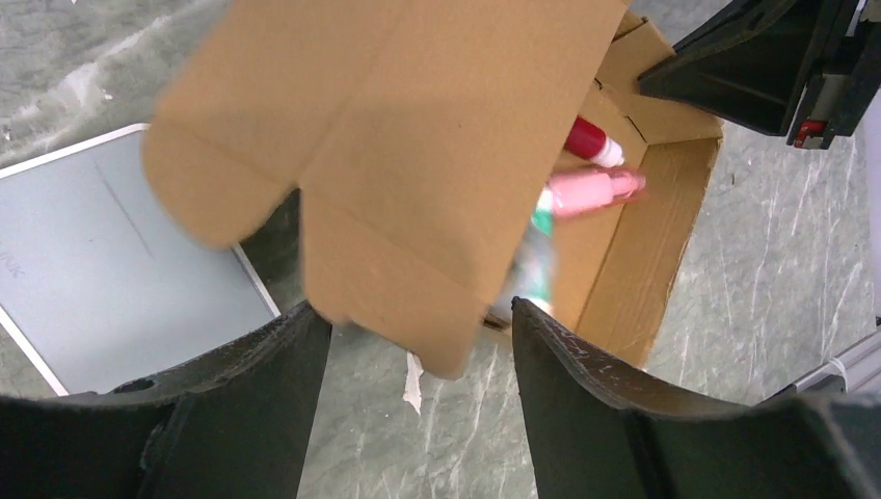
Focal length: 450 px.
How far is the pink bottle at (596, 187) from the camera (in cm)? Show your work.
Real size ≈ 2.3 cm
Edges: (594, 168), (600, 207)
Apparent size = √((600 − 594)² + (207 − 168)²) = 39 px
Distance from the camera = focal length × real size / apparent size = 450 × 2.3 / 39 = 26.5 cm
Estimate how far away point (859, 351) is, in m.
0.497
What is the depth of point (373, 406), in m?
0.215
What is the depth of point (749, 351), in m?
0.383
